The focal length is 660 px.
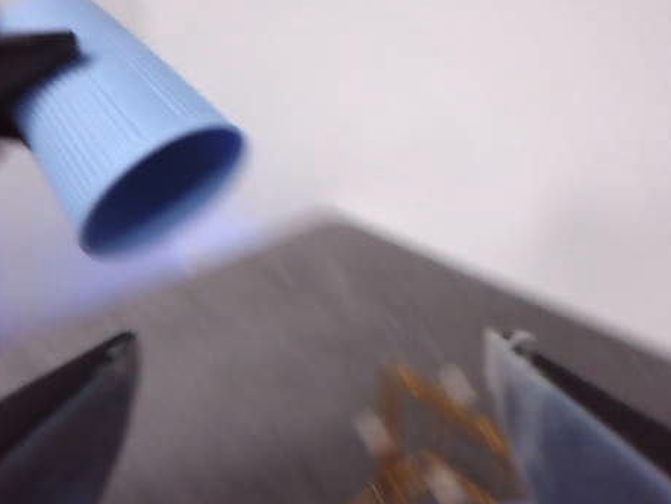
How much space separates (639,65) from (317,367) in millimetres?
519

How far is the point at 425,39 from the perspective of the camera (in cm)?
92.3

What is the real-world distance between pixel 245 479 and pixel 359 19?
0.667m

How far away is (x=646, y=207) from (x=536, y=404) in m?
0.777

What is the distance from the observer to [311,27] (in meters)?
1.066

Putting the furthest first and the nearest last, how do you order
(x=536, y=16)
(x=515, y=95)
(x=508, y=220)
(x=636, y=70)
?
1. (x=508, y=220)
2. (x=515, y=95)
3. (x=536, y=16)
4. (x=636, y=70)

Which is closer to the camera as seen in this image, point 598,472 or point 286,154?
point 598,472

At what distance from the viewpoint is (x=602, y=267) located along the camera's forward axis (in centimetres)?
88.7

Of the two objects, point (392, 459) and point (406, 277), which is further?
point (406, 277)

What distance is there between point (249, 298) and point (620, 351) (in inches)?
20.00

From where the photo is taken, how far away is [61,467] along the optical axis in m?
0.099

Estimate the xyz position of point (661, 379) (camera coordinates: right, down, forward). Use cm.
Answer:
(39.2, 15.3, 81.5)

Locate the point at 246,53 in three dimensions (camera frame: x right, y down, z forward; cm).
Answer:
(-16.4, -36.6, 120.8)

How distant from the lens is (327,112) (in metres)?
1.123

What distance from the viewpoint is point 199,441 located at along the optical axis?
749 mm

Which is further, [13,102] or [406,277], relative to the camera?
[406,277]

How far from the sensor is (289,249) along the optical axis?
1.101m

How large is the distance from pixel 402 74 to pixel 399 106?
0.172 ft

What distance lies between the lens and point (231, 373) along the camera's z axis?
2.761ft

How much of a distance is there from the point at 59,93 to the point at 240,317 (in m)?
0.668

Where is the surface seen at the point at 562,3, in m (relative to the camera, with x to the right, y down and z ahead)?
(0.265, -0.290, 0.769)

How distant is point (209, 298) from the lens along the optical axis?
0.982 metres

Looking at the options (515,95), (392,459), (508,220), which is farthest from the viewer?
(508,220)
